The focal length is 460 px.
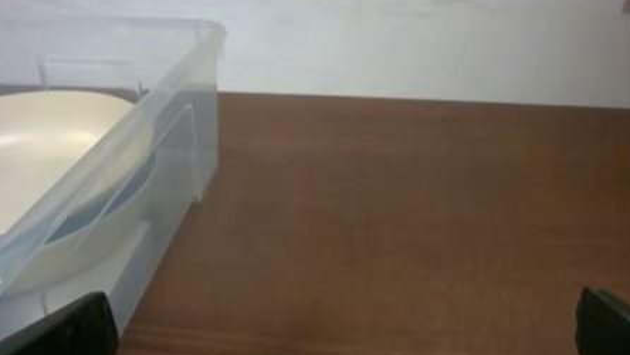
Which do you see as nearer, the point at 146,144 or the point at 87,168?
the point at 87,168

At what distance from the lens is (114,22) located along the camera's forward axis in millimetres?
416

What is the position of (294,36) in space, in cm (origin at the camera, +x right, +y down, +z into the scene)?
(-2.5, -18.0, 57.8)

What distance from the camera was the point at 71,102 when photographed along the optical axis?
16.32 inches

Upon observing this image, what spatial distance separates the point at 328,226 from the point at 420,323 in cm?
11.3

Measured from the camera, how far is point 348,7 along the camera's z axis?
55.3 cm

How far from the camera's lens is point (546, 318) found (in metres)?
0.307

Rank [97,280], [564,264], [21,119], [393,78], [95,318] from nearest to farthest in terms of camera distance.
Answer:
[95,318] → [97,280] → [564,264] → [21,119] → [393,78]

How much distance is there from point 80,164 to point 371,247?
220 mm

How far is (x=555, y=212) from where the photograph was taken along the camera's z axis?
15.86 inches

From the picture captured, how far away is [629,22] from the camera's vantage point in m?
0.531

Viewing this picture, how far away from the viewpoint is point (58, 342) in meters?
0.081

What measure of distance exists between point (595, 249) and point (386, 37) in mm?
340

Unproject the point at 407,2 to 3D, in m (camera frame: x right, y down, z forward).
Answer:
(0.113, -0.213, 0.542)

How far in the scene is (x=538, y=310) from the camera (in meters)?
0.312

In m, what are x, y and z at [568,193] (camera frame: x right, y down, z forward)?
(0.241, 0.015, 0.426)

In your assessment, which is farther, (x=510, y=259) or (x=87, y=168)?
(x=510, y=259)

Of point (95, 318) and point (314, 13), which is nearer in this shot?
point (95, 318)

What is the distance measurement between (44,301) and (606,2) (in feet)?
2.040

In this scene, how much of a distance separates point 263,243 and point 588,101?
0.488 m

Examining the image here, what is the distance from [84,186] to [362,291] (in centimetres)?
19.3

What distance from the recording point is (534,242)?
0.370m

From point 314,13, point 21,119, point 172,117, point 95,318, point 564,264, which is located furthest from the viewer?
point 314,13
